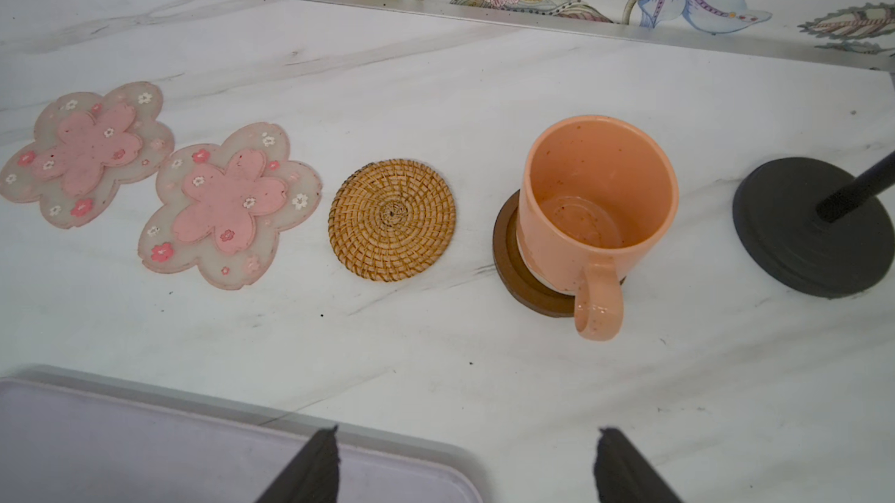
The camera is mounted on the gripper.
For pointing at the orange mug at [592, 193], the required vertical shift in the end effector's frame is down.
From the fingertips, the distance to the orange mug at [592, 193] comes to 10.0 in.
